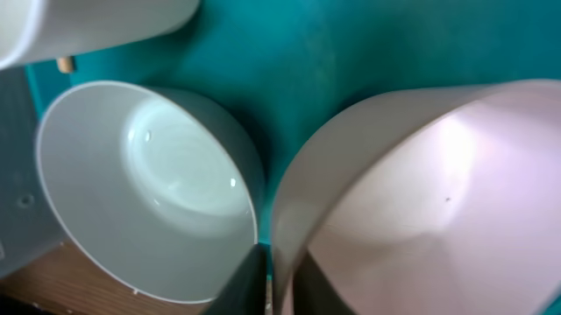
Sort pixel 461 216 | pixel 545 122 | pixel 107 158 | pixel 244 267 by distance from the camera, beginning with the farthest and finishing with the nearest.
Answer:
pixel 107 158 → pixel 461 216 → pixel 545 122 → pixel 244 267

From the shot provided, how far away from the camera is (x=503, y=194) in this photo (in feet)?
0.405

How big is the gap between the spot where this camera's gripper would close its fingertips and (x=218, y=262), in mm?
78

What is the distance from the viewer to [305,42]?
13.1cm

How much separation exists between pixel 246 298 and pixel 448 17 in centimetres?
12.7

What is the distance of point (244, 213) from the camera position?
0.559 ft

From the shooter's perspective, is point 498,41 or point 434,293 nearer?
point 498,41

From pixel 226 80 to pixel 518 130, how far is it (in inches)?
5.24

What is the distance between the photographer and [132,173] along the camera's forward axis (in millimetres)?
184

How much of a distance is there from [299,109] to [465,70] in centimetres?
7.4

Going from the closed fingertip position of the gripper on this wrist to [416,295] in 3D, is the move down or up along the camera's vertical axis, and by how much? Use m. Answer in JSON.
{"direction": "down", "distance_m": 0.031}

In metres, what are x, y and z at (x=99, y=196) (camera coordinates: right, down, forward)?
(-0.108, 0.024, 0.171)

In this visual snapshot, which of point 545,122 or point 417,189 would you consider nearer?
point 545,122

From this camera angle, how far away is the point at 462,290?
13.0 cm

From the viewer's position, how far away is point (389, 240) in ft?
0.466

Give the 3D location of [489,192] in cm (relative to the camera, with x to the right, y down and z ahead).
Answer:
(9.5, 1.6, 12.7)

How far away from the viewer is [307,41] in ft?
0.430

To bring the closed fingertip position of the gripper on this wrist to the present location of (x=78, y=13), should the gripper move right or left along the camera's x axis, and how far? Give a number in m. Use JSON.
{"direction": "left", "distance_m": 0.051}

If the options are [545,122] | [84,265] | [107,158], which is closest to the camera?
[545,122]

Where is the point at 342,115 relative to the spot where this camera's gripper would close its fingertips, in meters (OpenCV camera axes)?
(0.029, -0.054, 0.034)

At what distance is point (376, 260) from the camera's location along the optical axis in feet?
0.462

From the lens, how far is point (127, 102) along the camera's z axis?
0.482ft

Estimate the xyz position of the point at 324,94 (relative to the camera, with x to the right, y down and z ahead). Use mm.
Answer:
(23, -30, 138)

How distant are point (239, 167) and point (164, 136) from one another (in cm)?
7.8

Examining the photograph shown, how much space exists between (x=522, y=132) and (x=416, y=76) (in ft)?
0.156

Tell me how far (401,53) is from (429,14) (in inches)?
0.69
